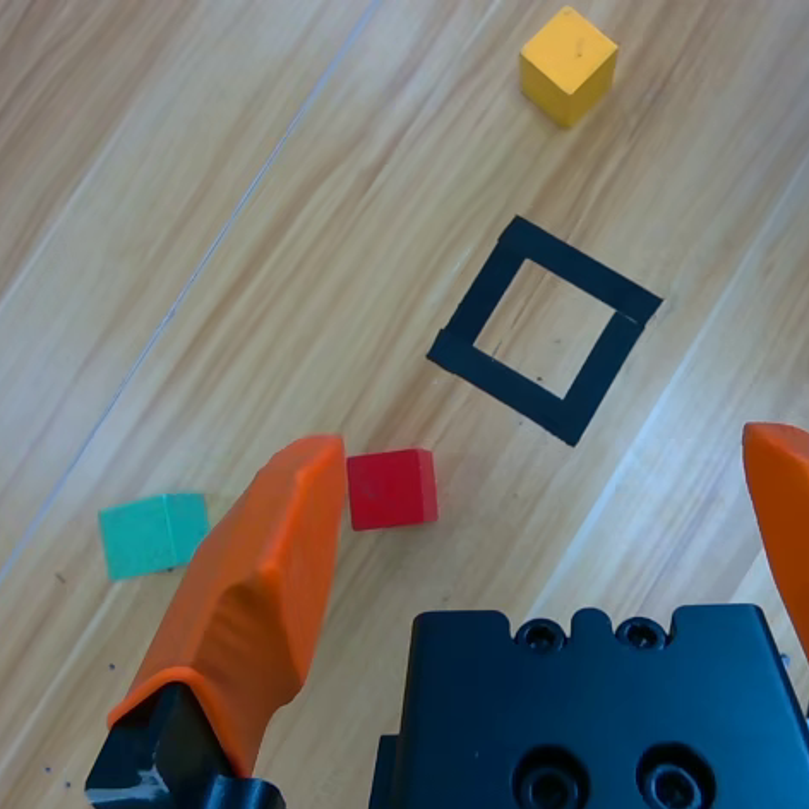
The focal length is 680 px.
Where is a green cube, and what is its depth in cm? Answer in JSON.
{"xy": [151, 532], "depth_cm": 36.5}
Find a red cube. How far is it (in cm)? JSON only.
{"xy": [391, 491], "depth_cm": 35.6}
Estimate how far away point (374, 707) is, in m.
0.39
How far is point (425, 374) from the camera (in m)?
0.40
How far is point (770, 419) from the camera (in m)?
0.38
